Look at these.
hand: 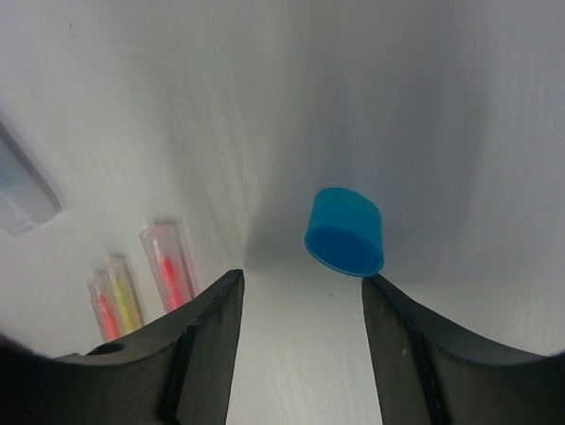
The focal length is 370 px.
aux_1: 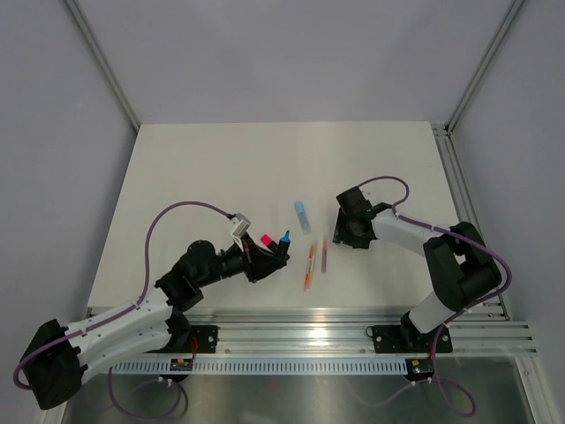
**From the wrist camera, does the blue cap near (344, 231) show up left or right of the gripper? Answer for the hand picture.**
right

